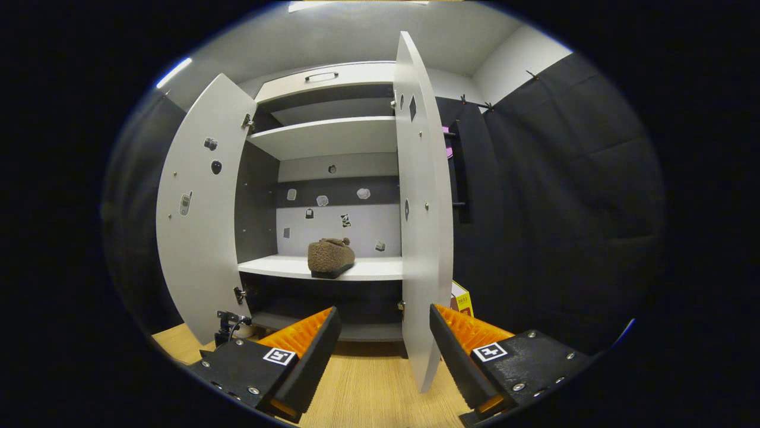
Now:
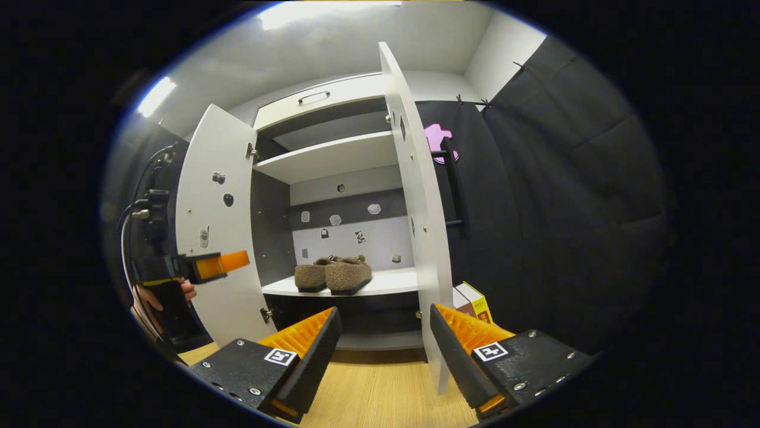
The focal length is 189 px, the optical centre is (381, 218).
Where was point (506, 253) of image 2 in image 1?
[489, 253]
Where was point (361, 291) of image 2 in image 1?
[343, 276]
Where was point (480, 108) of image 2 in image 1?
[482, 110]
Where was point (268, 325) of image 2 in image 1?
[241, 306]
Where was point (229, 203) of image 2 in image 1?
[216, 171]
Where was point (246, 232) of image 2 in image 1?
[229, 203]
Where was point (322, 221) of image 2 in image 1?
[308, 201]
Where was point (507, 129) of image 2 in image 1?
[507, 133]
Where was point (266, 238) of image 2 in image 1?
[249, 213]
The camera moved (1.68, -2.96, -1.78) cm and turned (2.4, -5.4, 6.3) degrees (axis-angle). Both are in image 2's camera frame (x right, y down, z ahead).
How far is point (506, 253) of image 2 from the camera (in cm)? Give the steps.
In image 1: (489, 253)
Lens distortion: too large to triangulate
Depth ≈ 78.4 cm
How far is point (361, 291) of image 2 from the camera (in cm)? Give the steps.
In image 1: (343, 276)
Lens distortion: too large to triangulate
Depth ≈ 43.4 cm
